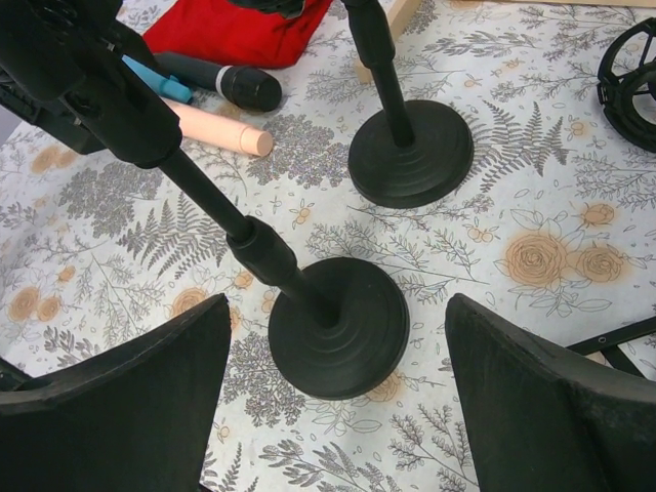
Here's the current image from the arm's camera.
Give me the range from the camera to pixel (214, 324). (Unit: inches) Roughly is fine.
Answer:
5
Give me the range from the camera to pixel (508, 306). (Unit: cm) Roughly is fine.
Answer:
30
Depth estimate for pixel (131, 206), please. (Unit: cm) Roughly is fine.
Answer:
49
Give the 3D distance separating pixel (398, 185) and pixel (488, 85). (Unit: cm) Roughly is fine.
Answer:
14
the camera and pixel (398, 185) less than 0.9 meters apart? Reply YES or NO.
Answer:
YES.
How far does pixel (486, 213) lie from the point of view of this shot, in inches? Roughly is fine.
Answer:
13
